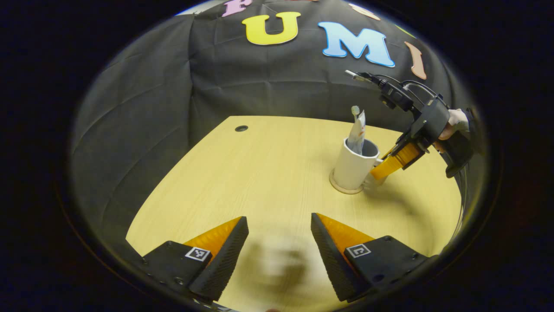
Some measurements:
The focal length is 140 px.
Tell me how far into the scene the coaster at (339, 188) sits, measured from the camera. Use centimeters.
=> 31.7 cm.
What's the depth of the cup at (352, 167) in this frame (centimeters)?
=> 26.0 cm.
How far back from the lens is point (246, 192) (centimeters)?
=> 33.6 cm.
